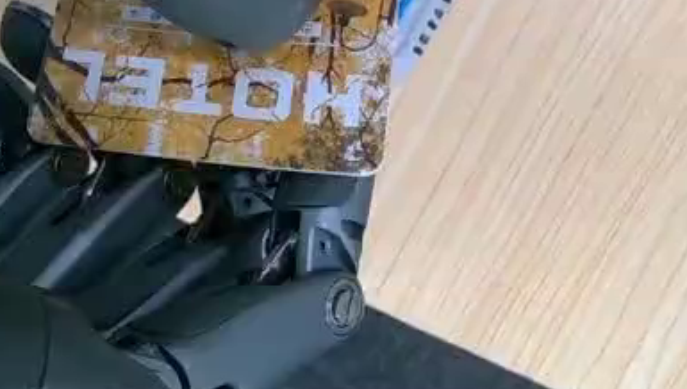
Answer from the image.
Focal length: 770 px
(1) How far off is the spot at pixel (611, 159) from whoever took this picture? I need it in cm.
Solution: The camera is 25.2 centimetres from the spot at pixel (611, 159).
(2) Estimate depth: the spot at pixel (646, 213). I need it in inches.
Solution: About 10.2 inches.
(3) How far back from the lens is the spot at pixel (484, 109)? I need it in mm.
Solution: Around 239 millimetres.
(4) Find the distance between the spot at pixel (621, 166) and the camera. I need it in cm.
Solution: Somewhere near 25.3 centimetres.
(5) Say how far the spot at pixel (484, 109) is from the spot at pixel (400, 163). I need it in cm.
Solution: Best guess: 3.1 centimetres.
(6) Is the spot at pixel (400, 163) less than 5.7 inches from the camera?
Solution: No.
